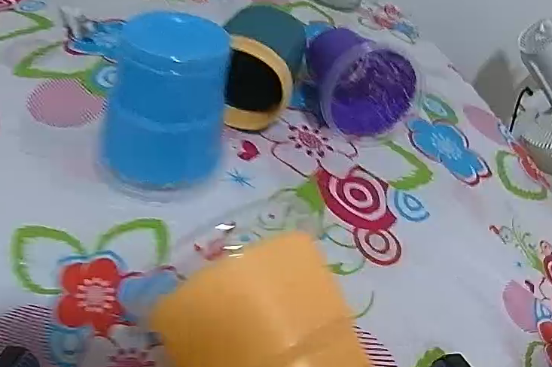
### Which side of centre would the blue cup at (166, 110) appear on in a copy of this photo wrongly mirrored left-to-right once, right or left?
Right

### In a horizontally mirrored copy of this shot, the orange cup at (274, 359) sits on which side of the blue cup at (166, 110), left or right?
Left

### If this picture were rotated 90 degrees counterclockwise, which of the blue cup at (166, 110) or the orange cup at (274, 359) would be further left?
The blue cup

